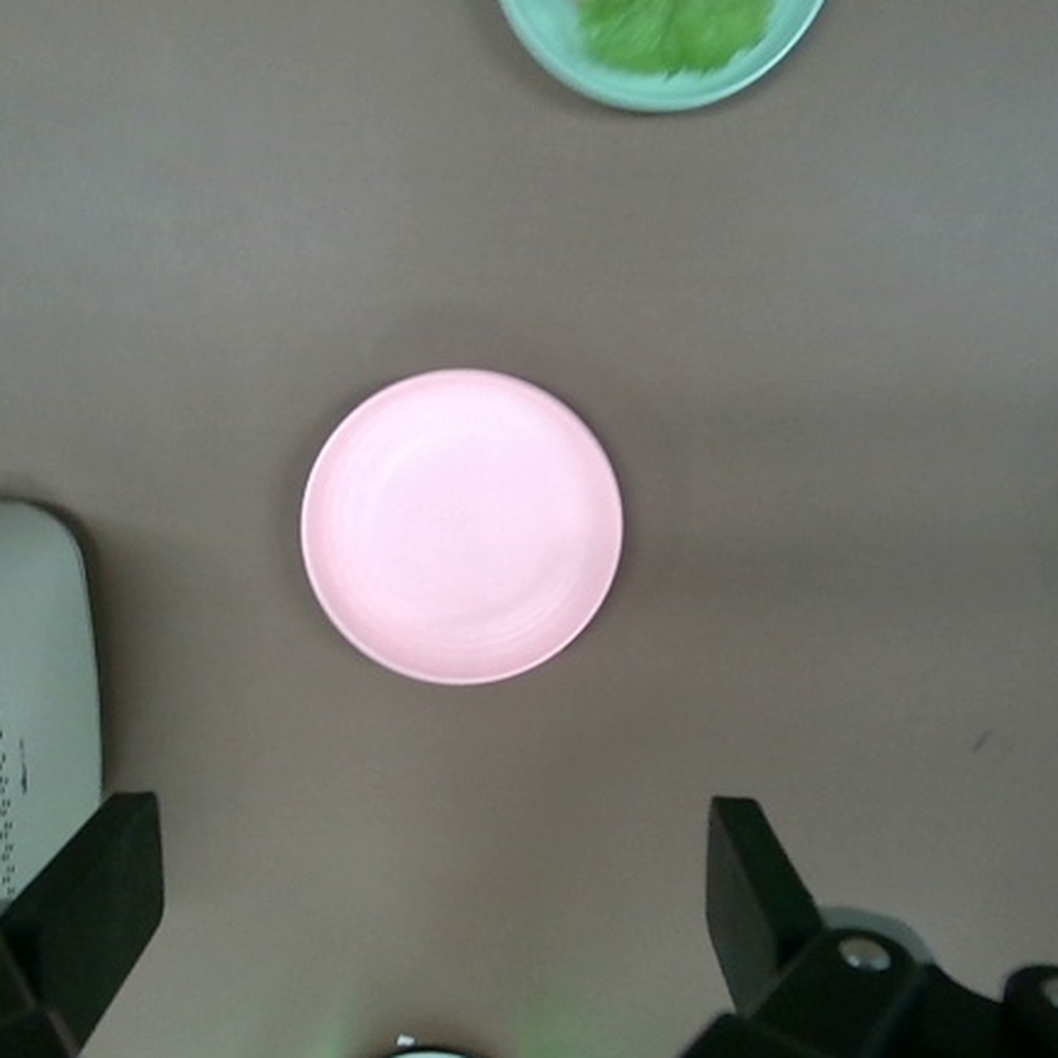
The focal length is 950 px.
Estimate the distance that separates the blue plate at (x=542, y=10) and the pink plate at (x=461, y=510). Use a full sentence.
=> The pink plate at (x=461, y=510) lies at a distance from the blue plate at (x=542, y=10) of about 30.1 centimeters.
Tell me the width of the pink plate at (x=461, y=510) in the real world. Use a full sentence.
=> The pink plate at (x=461, y=510) is approximately 20.1 centimeters in width.
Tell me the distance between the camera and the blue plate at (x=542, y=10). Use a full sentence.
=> The distance from the camera to the blue plate at (x=542, y=10) is 54.3 centimeters.
